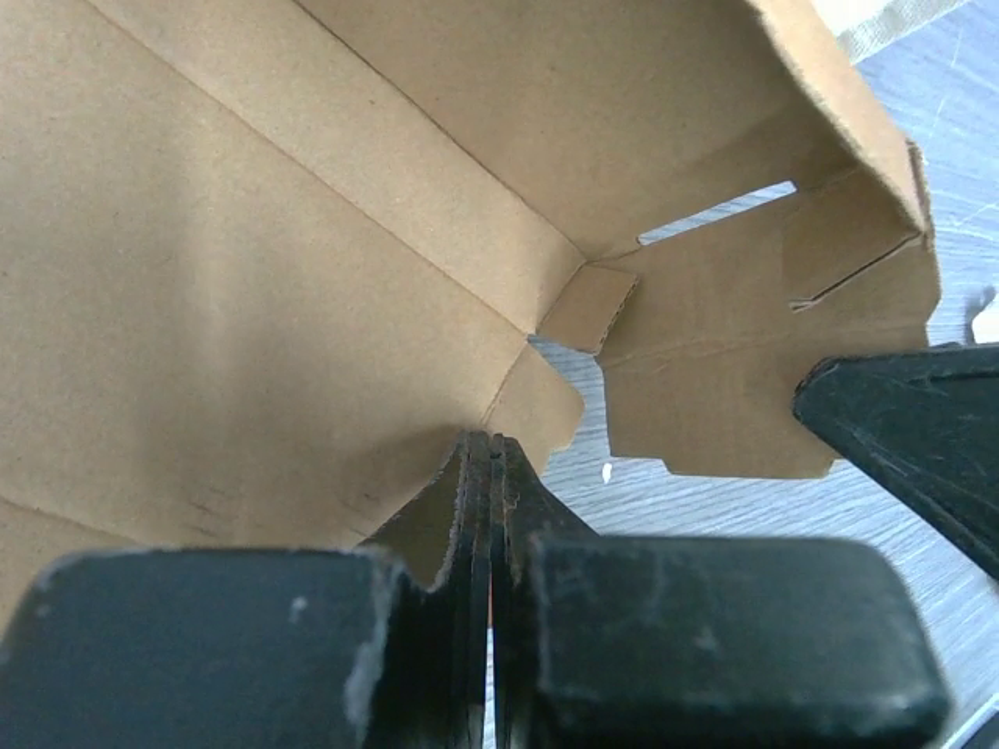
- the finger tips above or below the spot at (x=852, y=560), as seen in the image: Above
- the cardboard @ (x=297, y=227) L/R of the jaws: Left
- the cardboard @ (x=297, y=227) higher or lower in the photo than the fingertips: Higher
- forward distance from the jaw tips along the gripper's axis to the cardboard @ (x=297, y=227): 23 mm
